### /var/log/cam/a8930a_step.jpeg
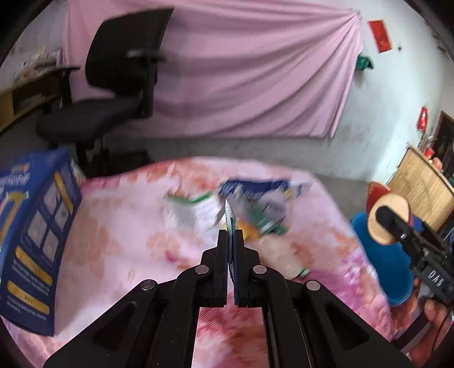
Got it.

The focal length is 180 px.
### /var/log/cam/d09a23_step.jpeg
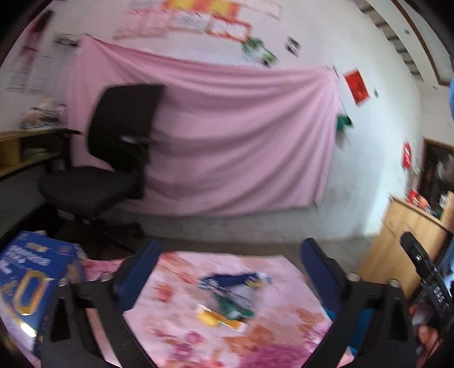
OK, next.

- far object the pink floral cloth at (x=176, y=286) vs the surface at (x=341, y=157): surface at (x=341, y=157)
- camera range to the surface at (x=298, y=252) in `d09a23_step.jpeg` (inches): 50.8
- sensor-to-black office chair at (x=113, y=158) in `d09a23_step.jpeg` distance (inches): 30.8
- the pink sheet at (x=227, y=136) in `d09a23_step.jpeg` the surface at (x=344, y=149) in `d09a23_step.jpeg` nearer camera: pink sheet at (x=227, y=136) in `d09a23_step.jpeg`
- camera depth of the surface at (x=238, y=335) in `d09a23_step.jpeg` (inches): 7.2
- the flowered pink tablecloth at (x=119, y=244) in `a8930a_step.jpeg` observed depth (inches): 5.6
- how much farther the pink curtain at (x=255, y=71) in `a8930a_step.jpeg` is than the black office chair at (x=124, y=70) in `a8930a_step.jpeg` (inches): 9.8
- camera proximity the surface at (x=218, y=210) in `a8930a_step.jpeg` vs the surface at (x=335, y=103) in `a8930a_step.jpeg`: surface at (x=218, y=210) in `a8930a_step.jpeg`
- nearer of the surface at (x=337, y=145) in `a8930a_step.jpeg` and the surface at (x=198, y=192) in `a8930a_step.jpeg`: surface at (x=198, y=192) in `a8930a_step.jpeg`
